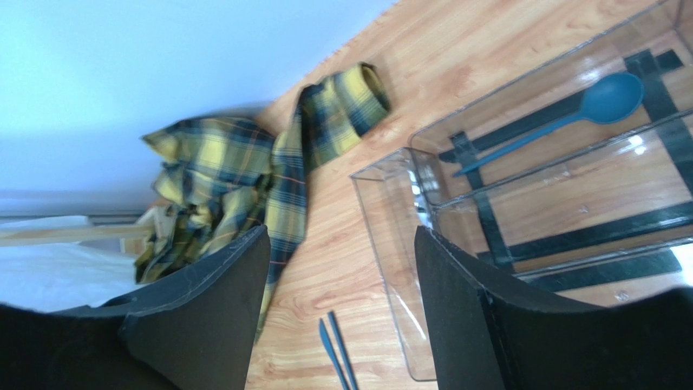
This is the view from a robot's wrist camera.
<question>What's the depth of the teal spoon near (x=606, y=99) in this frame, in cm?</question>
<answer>Approximately 29.6 cm.</answer>
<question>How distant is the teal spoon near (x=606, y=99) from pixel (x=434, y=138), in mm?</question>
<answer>Approximately 164 mm.</answer>
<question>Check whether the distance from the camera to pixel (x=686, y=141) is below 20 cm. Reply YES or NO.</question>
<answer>NO.</answer>
